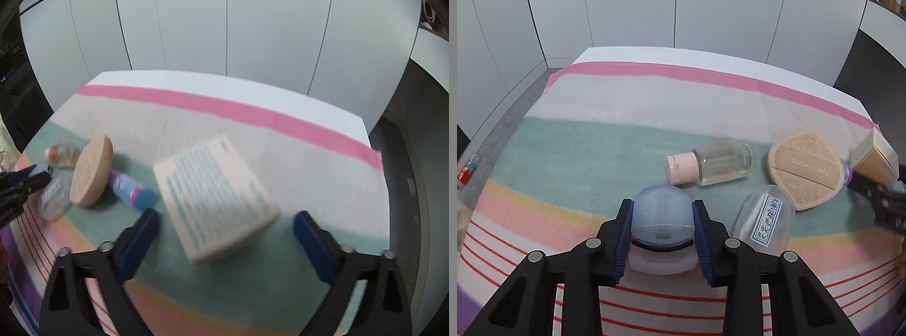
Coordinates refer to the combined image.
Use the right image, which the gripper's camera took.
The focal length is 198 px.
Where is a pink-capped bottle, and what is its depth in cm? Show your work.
Pixel: (714, 163)
Edge pixels: (706, 145), (713, 184)
Span in pixels = √((713 - 706)² + (184 - 145)²) = 40 px
True span ≈ 2.7 cm
Depth = focal length × true span / span in pixels = 198 × 2.7 / 40 = 13.4 cm
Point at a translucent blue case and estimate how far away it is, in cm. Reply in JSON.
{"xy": [661, 218], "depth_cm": 11.2}
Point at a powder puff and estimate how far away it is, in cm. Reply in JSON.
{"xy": [804, 170], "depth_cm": 11.9}
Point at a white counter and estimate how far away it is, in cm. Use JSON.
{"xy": [630, 53], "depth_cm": 25.7}
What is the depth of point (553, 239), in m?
0.111
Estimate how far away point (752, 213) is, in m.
0.113
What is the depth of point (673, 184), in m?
0.128
